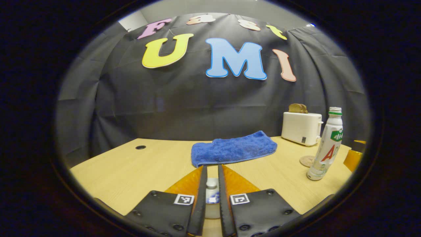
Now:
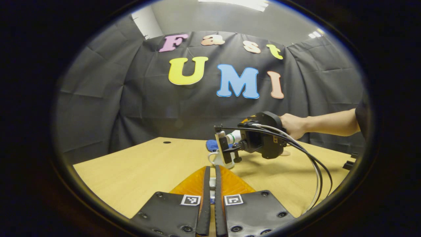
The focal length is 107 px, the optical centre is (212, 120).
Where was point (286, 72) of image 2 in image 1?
[294, 53]
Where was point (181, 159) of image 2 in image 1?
[142, 184]
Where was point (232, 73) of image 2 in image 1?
[227, 48]
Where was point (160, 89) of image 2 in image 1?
[133, 77]
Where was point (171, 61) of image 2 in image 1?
[147, 44]
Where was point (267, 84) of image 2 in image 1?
[274, 63]
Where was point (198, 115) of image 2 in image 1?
[182, 106]
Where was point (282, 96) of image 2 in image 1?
[294, 78]
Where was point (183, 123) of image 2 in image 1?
[162, 120]
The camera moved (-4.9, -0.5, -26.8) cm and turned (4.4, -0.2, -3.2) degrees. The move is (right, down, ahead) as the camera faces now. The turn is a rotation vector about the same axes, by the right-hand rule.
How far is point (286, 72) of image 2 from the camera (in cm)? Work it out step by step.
Match in image 1: (294, 53)
Lens distortion: too large to triangulate
Estimated depth: about 80.4 cm
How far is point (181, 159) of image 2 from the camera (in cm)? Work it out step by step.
Match in image 1: (142, 184)
Lens distortion: too large to triangulate
Estimated depth: about 43.3 cm
